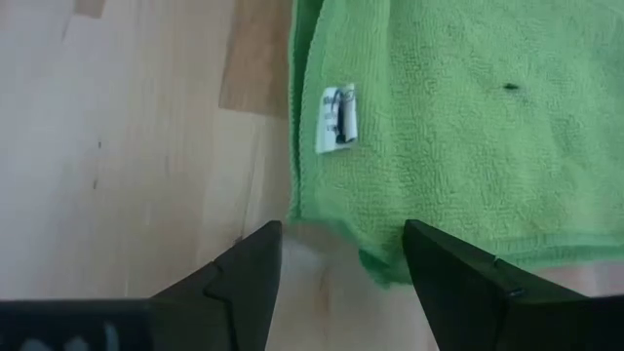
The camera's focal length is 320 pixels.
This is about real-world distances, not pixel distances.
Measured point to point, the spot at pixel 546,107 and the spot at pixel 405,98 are 7 centimetres apart.
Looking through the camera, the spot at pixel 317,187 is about 10 centimetres away.
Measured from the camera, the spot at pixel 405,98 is 12 centimetres away.
